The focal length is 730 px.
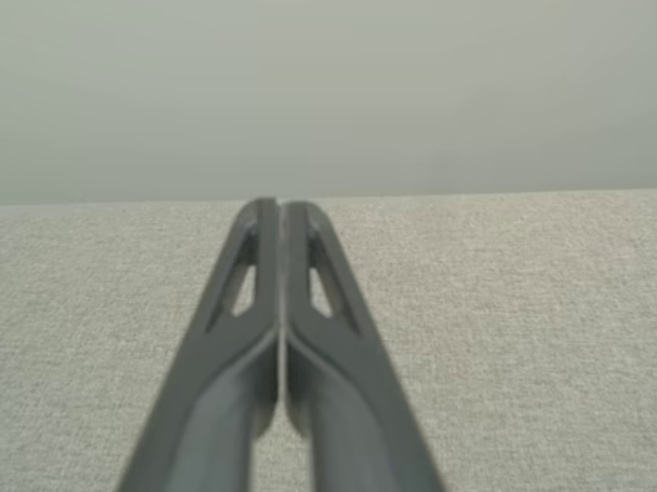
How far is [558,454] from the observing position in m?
0.282

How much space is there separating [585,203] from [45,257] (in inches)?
12.54

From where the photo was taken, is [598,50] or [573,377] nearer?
[573,377]

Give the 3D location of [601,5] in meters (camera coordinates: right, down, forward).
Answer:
(0.207, -0.183, 0.556)

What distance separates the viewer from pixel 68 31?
617 mm

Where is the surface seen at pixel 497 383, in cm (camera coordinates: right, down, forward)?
(6.7, 5.5, 31.1)

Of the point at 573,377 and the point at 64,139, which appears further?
the point at 64,139

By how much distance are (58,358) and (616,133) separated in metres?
0.482

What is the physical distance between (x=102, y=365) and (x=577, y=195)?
30.0cm

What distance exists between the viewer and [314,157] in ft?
2.179

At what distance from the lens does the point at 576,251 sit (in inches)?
15.59

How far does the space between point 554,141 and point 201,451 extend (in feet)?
1.979

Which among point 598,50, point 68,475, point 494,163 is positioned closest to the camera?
point 68,475

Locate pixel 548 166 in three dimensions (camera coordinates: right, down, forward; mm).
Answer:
(187, -70, 642)

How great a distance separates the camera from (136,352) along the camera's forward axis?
330mm

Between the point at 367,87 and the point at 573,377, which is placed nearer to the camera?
the point at 573,377

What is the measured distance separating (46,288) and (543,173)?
43.7 cm

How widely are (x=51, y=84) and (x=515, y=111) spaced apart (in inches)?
16.56

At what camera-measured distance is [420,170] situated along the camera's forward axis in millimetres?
658

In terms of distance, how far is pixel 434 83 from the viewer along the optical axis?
1.996 ft

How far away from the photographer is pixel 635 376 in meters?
0.316

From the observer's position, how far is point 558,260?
0.388 m

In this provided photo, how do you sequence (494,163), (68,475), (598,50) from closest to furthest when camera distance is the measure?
(68,475) → (598,50) → (494,163)
